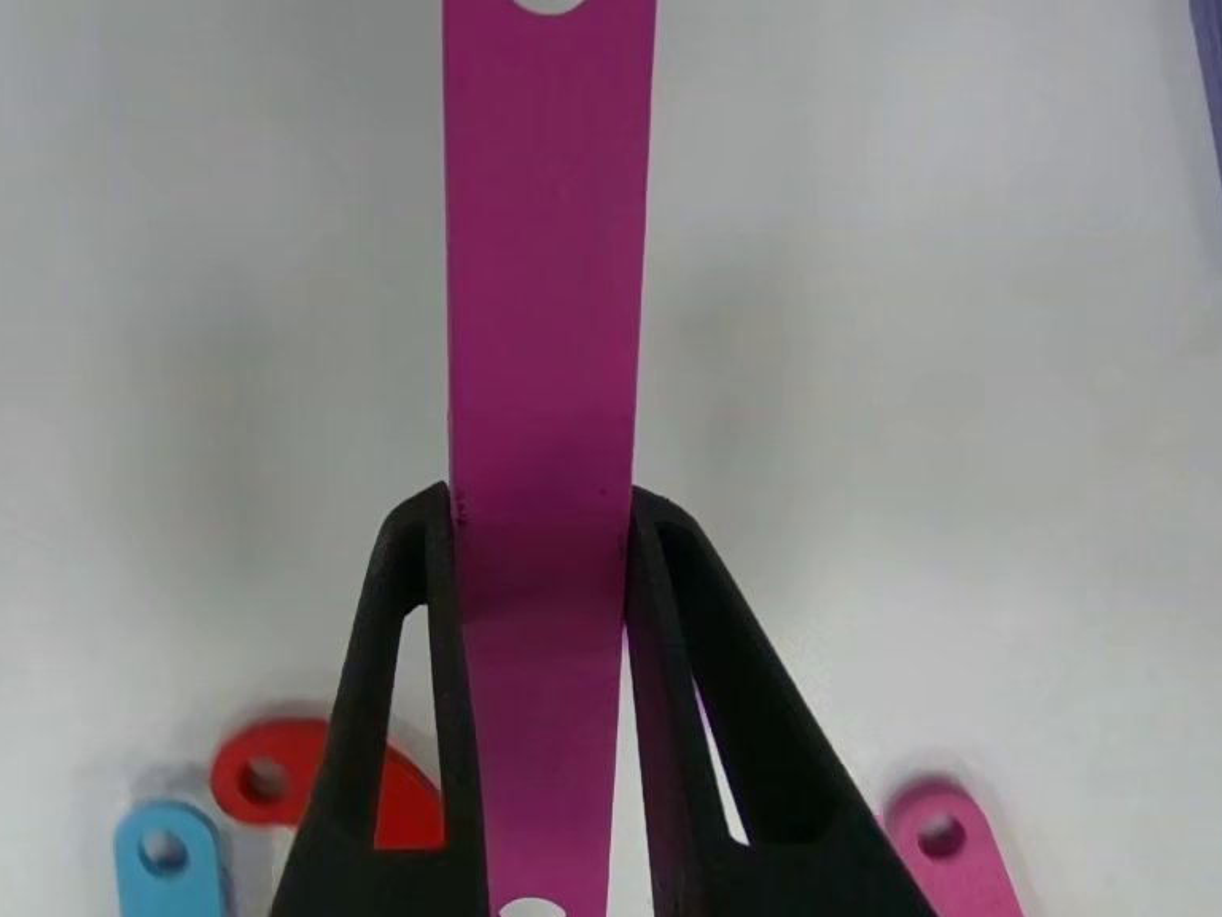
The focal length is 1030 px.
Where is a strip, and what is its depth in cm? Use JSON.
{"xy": [549, 319], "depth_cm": 11.3}
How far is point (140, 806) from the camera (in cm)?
19.7
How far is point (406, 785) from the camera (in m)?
0.197
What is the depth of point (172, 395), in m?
0.194
